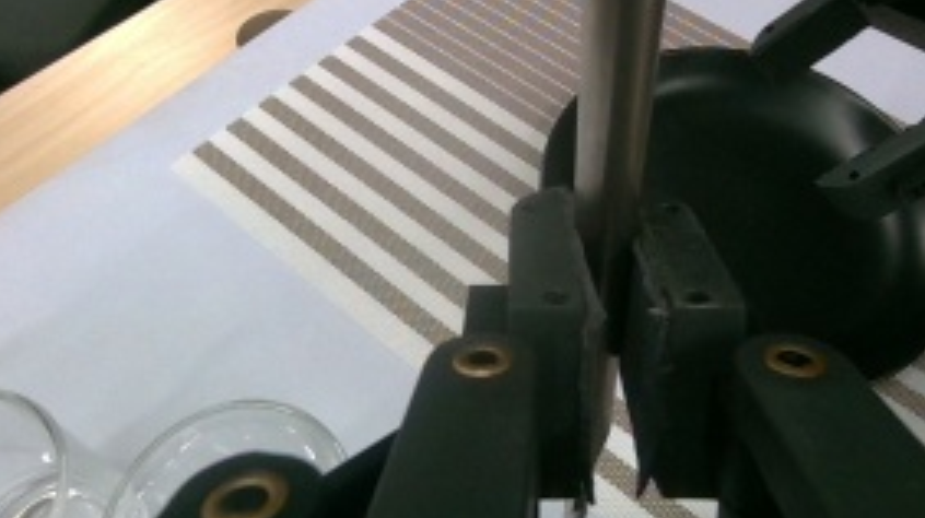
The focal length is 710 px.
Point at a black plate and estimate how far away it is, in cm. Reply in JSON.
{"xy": [844, 280], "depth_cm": 35.7}
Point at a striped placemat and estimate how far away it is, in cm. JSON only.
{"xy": [372, 168], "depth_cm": 38.8}
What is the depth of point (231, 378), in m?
0.317
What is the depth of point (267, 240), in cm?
35.8
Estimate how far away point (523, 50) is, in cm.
44.6
